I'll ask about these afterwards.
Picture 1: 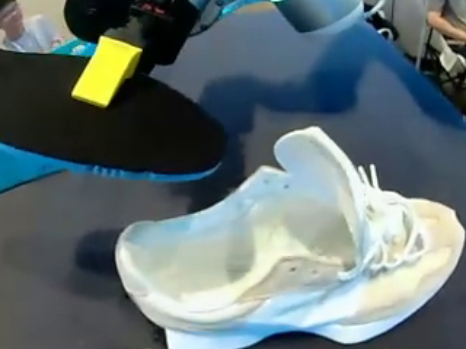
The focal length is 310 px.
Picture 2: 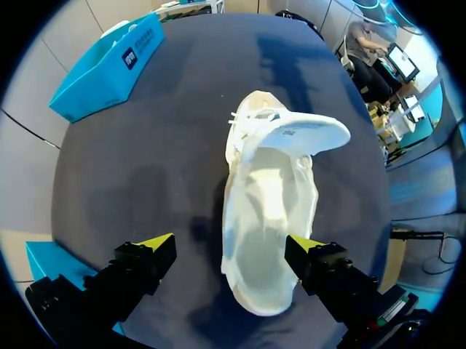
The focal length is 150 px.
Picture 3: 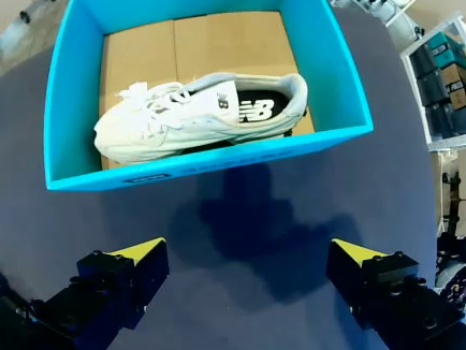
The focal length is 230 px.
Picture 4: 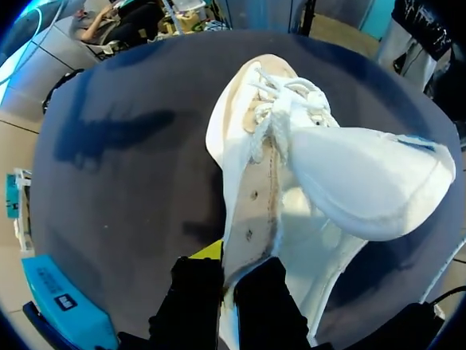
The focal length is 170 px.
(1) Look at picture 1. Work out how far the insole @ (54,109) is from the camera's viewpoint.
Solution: 5.2 inches
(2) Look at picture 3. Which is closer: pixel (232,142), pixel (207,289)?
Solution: pixel (232,142)
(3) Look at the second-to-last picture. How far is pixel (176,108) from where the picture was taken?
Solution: 9.6 inches
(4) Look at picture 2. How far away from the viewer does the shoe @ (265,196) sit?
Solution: 8.0 inches
